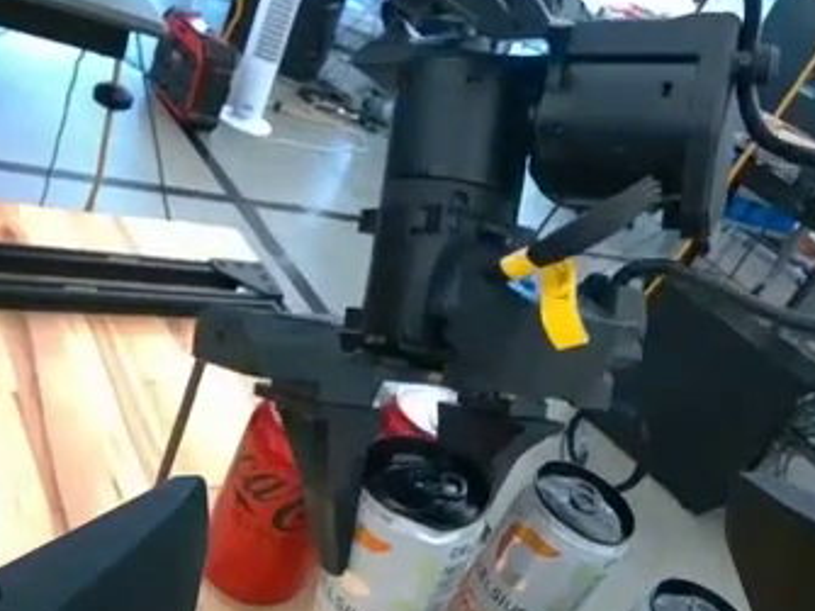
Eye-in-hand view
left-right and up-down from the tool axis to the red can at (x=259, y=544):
8.6 cm to the left / 17.6 cm down
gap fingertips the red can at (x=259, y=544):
32.3 cm
